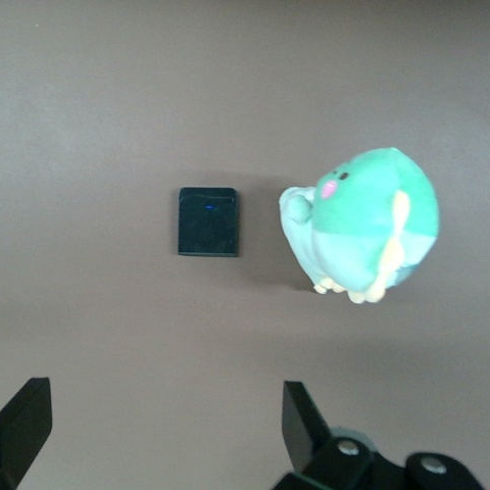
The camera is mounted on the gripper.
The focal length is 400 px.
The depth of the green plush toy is 12.6 inches.
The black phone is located 13.3 inches from the end effector's fingertips.
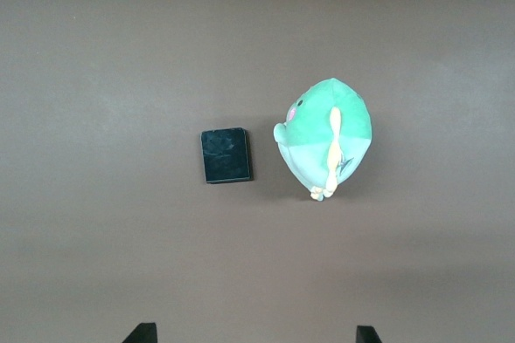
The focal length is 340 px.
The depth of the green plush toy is 14.8 inches.
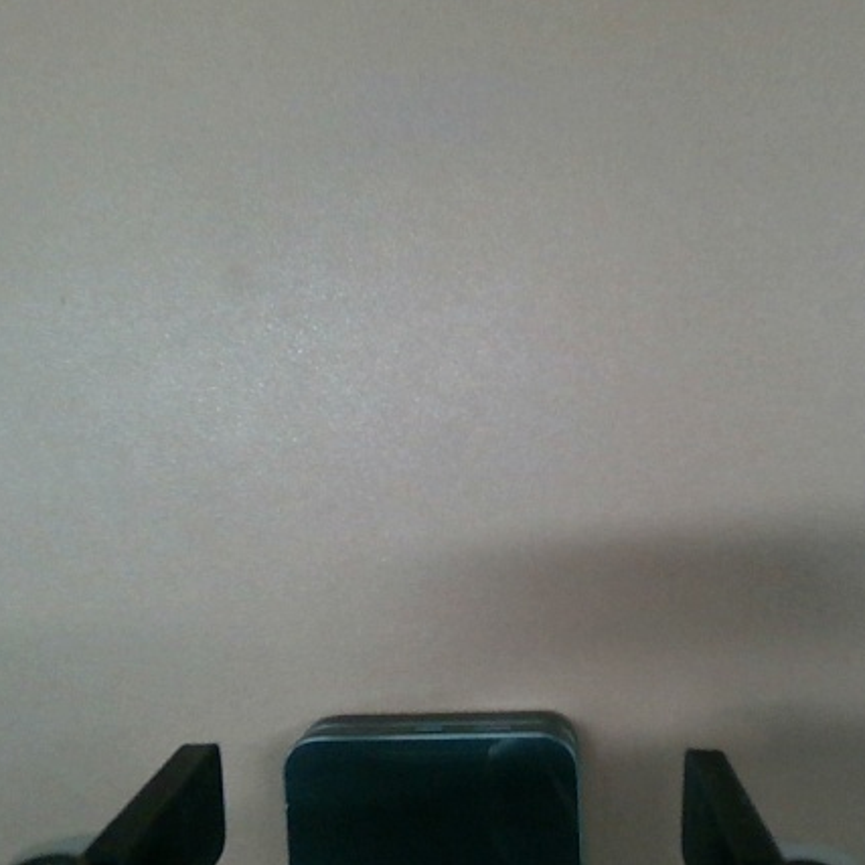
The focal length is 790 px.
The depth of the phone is 7.4 inches.
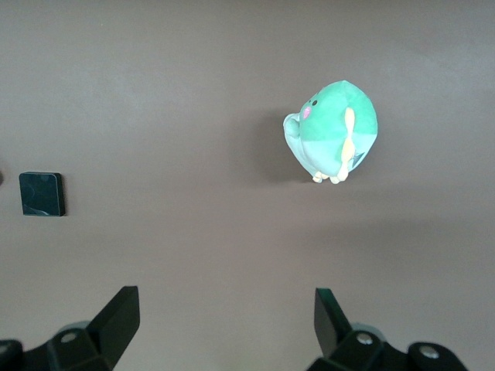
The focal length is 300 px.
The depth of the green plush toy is 15.1 inches.
